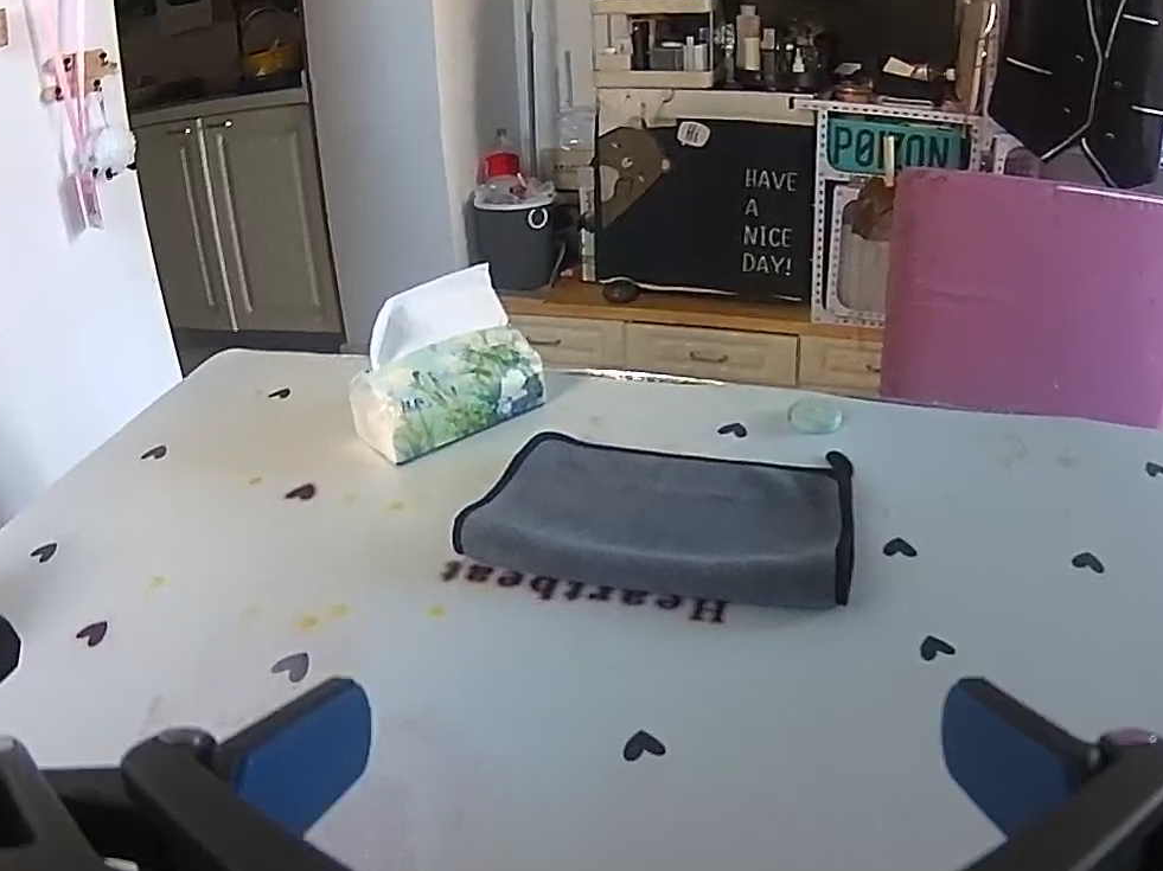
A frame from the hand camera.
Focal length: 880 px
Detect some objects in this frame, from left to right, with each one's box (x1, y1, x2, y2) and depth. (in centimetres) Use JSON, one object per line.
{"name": "tissue pack", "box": [350, 325, 545, 465], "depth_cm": 79.5}
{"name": "gray cloth", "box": [453, 433, 854, 609], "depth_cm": 71.4}
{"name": "black trash can", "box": [471, 182, 558, 293], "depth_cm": 247.2}
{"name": "black letter board", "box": [596, 121, 816, 301], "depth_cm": 228.9}
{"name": "green license plate", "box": [825, 111, 971, 175], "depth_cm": 205.3}

